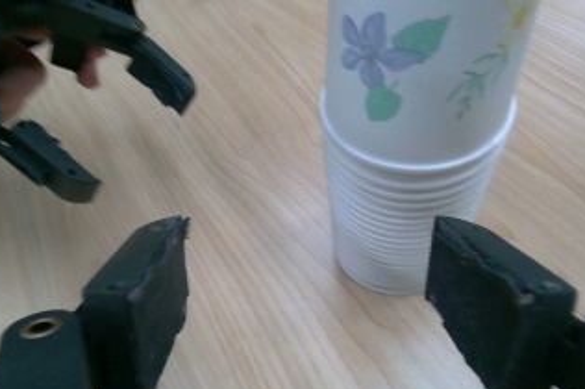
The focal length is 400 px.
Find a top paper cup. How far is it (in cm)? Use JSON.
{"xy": [426, 54], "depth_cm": 11.0}
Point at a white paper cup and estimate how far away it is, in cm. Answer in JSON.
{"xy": [389, 195], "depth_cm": 15.1}
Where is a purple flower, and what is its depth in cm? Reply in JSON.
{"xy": [367, 54], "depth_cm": 11.6}
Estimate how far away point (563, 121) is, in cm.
27.1
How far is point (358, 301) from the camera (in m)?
0.229
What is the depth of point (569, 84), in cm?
28.7
